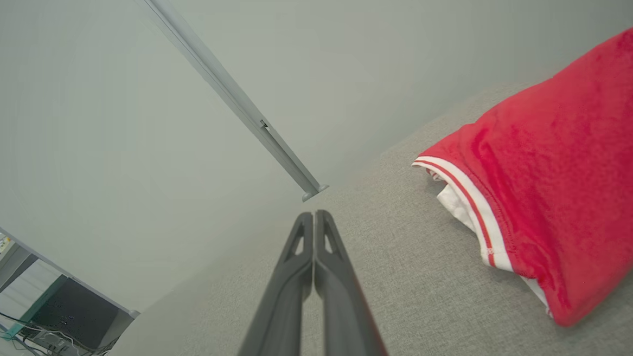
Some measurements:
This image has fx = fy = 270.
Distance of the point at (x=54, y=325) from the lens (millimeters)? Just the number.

1450

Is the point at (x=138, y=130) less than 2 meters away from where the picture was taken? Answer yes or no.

Yes

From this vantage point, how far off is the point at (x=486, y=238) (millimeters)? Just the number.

198

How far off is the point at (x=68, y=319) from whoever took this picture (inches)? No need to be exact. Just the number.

60

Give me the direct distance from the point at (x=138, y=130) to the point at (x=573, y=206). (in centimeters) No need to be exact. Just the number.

91

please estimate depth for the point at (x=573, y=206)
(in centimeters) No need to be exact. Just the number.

16

